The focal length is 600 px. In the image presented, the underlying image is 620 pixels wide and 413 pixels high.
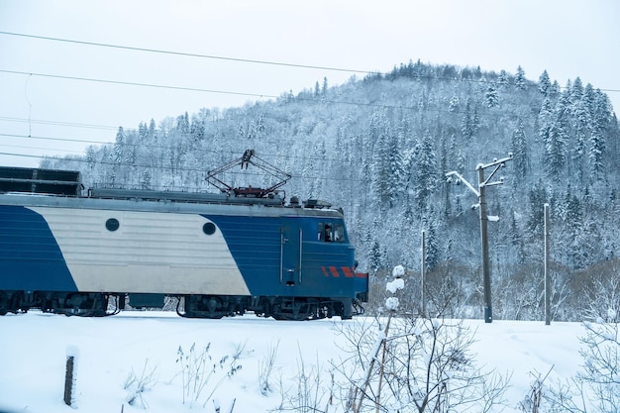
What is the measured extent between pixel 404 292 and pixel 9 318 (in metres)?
10.8

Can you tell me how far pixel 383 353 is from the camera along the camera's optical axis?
7.75 meters

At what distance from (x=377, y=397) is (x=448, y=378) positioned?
95cm

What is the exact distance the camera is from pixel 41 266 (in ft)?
60.3

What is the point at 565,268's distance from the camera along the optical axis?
61.7 meters

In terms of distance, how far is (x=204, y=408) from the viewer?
11.9m

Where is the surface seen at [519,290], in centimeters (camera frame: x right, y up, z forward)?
(1821, -732, 5222)

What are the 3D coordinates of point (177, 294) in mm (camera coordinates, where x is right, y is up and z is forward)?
(-4234, -2823, 19234)

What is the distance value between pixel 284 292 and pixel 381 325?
37.3 ft

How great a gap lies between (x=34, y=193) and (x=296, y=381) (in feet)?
36.4

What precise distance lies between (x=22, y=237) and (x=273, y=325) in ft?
27.1

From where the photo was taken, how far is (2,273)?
18.2 metres

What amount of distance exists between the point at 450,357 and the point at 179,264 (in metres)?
12.8

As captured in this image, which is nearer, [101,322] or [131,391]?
[131,391]

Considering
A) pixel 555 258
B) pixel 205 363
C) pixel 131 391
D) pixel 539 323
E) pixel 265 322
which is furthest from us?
pixel 555 258

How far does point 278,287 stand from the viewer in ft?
64.1

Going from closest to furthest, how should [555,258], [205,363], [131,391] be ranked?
[131,391] → [205,363] → [555,258]

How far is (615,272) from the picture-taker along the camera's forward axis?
49000mm

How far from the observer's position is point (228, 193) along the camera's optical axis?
67.8 ft

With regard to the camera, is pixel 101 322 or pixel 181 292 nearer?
pixel 101 322

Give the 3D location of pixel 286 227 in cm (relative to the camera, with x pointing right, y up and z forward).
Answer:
(-77, -69, 1986)

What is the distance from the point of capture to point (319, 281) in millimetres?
19844

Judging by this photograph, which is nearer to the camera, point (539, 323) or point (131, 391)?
point (131, 391)
